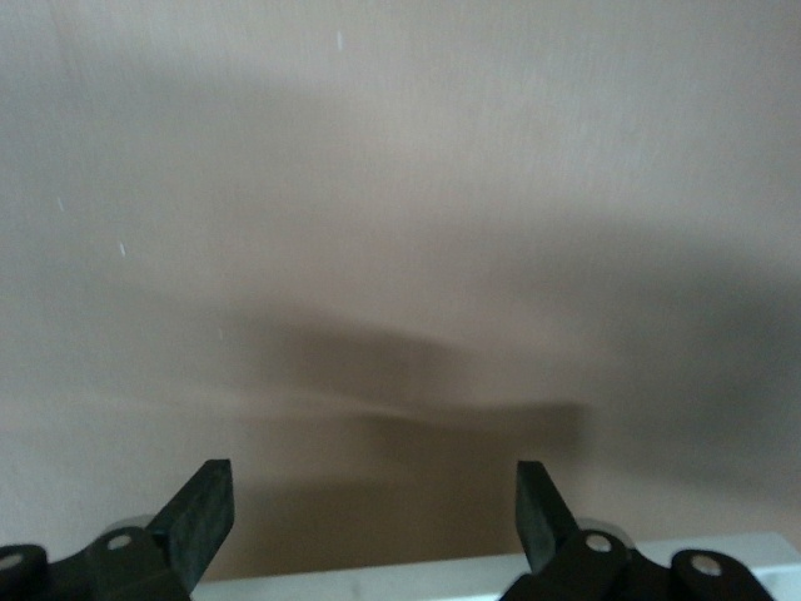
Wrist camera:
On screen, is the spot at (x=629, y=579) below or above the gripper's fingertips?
below

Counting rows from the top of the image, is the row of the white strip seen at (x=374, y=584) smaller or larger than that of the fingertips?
larger

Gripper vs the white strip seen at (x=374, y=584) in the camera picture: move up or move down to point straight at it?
down

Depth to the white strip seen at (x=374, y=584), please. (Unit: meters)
approximately 0.136 m

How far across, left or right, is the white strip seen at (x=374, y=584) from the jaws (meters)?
right by 0.002 m

